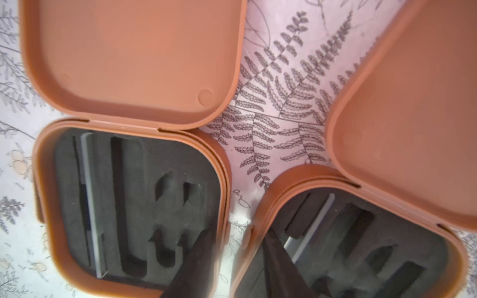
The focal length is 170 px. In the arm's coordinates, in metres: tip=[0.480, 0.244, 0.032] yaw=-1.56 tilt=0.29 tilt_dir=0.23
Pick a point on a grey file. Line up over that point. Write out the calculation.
Grey file: at (90, 193)
Going straight down, the gripper lands at: (238, 222)
Gap right in the picture ≈ -0.084 m
Gap up in the picture ≈ 0.025 m
Picture right, in the arm's axes = (cos(yaw), sin(yaw)) = (cos(-1.56), sin(-1.56)) = (0.011, -1.000)
Picture up, in the arm's axes = (-sin(yaw), cos(yaw)) = (1.000, 0.011)
Move = gap right · picture right + gap up · picture up = -0.084 · (0.011, -1.000) + 0.025 · (1.000, 0.011) = (0.024, 0.084) m
Target = tip + move = (0.480, 0.244) + (0.024, 0.084) = (0.504, 0.328) m
Distance to move = √(0.024² + 0.084²) = 0.087 m
Lined up before the move (within 0.02 m)? 0.087 ≥ 0.02, so no
